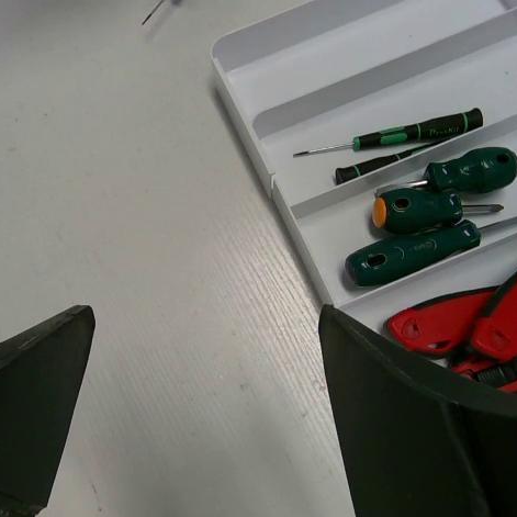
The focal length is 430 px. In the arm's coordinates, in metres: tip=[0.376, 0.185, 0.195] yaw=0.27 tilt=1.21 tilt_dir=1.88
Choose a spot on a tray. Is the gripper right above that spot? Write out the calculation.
Tray: pixel (250, 98)
Spot straight below the gripper: (235, 368)
Error right in the picture ≈ 0.014 m
Error up in the picture ≈ 0.233 m
Picture right, in the arm's axes = (cos(yaw), sin(yaw)) = (cos(0.27), sin(0.27)) = (0.964, 0.267)
Picture up, in the arm's axes = (-sin(yaw), cos(yaw)) = (-0.267, 0.964)
Move = error right × picture right + error up × picture up = 0.014 × (0.964, 0.267) + 0.233 × (-0.267, 0.964) = (-0.049, 0.228) m
Goal = tip + move = (0.376, 0.185) + (-0.049, 0.228) = (0.327, 0.413) m
Length of the move = √((-0.049)² + 0.228²) = 0.233 m
Lined up (within 0.02 m)? 0.233 ≥ 0.02, so no
